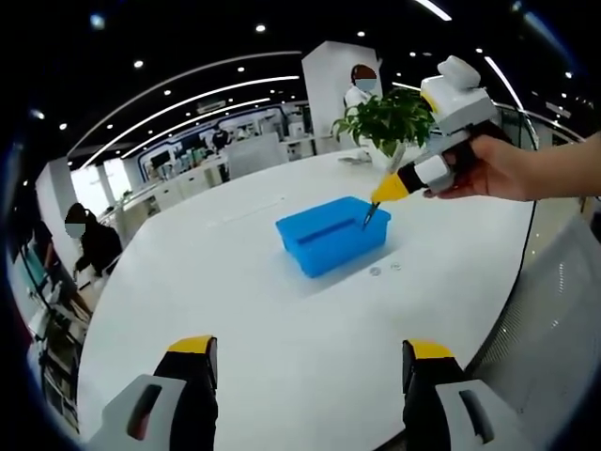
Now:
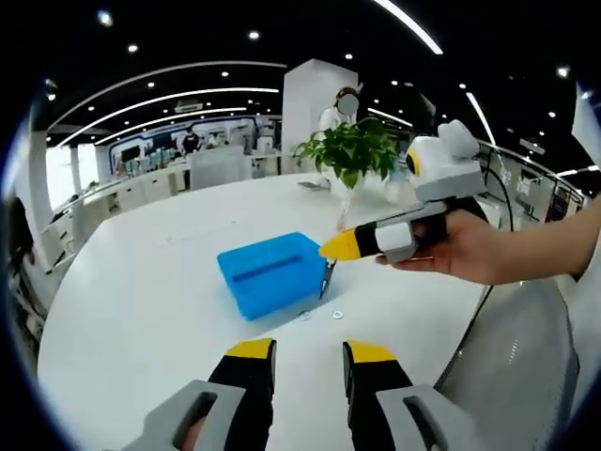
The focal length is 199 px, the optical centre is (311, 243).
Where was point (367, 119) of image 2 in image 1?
[396, 90]
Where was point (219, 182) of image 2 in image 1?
[258, 170]
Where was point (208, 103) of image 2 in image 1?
[230, 100]
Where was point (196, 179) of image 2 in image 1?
[234, 170]
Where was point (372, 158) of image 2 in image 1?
[407, 126]
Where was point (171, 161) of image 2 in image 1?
[203, 159]
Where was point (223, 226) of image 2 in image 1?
[273, 203]
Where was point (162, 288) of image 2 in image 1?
[220, 263]
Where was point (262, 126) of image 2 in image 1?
[289, 113]
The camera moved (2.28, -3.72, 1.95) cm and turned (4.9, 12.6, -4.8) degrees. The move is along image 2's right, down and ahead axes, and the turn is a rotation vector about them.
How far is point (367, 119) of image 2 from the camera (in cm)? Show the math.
In image 1: (396, 90)
Lens distortion: too large to triangulate
Depth ≈ 60.7 cm
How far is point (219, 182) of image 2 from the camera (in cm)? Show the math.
In image 1: (258, 170)
Lens distortion: too large to triangulate
Depth ≈ 146.9 cm
